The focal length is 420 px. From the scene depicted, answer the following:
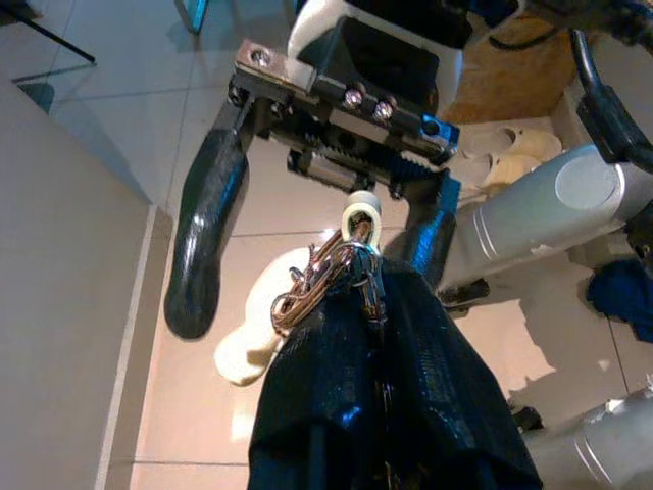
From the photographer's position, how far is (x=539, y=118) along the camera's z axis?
1.05 m

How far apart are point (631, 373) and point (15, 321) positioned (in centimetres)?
114.6

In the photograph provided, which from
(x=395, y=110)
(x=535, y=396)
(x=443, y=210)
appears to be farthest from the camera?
(x=535, y=396)

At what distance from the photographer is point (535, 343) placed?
2.913ft

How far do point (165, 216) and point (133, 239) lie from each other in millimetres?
120

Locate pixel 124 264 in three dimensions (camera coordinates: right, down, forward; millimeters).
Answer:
(-439, 38, 900)

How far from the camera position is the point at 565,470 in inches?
16.18

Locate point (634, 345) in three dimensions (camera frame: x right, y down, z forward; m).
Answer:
(0.651, 0.207, 0.867)

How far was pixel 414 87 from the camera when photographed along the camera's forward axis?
133 millimetres

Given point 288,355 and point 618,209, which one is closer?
point 288,355

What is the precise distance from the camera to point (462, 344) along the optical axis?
6.6 cm

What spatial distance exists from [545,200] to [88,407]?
85.1 centimetres

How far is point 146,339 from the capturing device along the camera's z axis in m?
0.94

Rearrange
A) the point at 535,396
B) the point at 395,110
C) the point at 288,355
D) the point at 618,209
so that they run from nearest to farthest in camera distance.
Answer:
the point at 288,355
the point at 395,110
the point at 618,209
the point at 535,396

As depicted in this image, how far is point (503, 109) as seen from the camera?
1035 millimetres

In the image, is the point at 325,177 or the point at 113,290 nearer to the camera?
the point at 325,177

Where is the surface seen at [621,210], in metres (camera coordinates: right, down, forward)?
(0.249, -0.031, 0.345)

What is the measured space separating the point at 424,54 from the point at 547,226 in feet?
1.04

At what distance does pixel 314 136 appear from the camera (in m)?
0.15

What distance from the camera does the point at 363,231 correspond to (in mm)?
105

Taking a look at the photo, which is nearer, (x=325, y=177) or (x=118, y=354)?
(x=325, y=177)

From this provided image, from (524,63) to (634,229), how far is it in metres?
0.71

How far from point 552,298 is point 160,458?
3.018 feet
